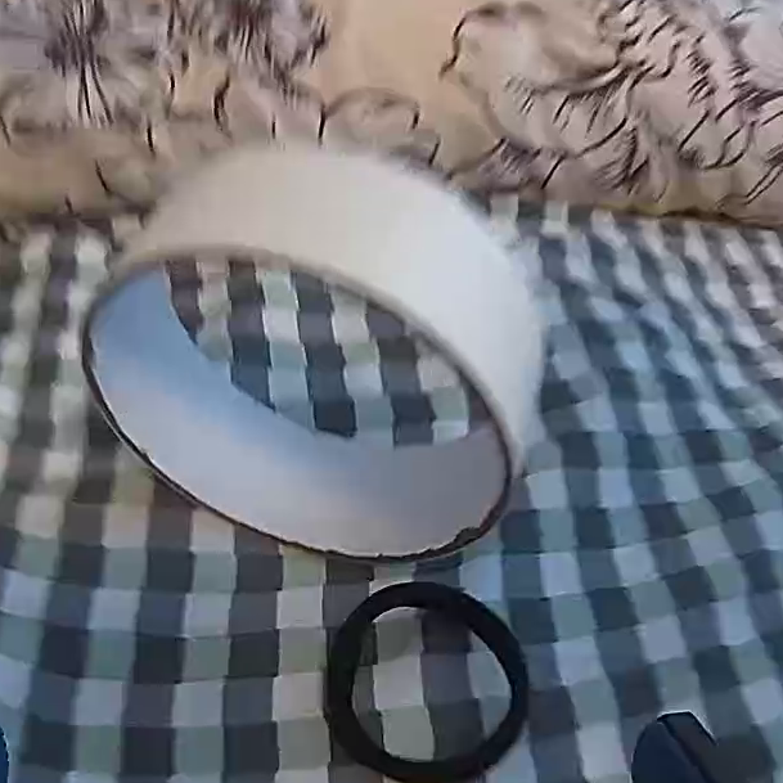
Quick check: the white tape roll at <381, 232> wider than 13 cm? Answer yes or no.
No

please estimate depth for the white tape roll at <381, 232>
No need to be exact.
11 cm

